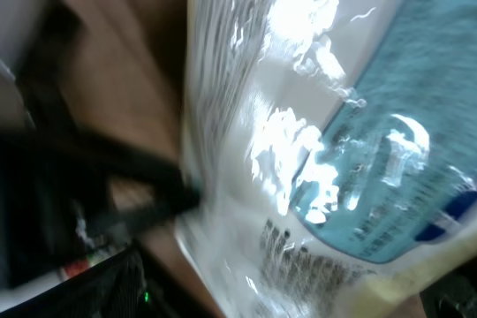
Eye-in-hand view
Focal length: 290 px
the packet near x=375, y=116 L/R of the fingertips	Right.
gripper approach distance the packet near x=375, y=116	1.4 cm.
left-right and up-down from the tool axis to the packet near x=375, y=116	Right 2.9 cm, up 4.6 cm.
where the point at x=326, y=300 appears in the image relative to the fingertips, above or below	Below.
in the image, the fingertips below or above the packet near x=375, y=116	Below.
